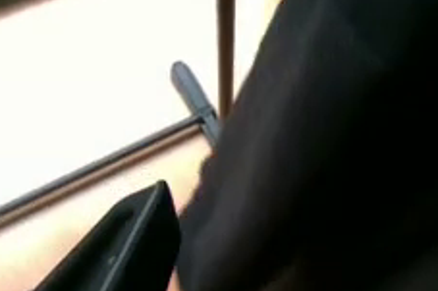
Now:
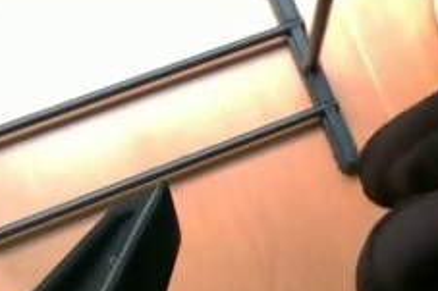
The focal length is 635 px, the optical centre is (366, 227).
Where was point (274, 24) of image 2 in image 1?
[187, 114]
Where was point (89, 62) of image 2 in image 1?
[10, 171]
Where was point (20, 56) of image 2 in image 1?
out of view
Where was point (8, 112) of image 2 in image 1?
out of view
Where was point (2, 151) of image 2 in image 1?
out of view
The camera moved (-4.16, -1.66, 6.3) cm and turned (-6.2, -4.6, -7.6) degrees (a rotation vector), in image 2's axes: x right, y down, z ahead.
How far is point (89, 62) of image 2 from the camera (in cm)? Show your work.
In image 1: (10, 171)
Lens distortion: small
Corrected for the turn = (10, 171) rotated by (6.2, 4.6, 7.6) degrees = (83, 62)
Shift in x = 83 - 89 = -6 px, too small to triangulate
Depth: about 107.4 cm
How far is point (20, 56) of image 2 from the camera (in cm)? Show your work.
In image 1: out of view, so can't triangulate
Depth: about 105.7 cm
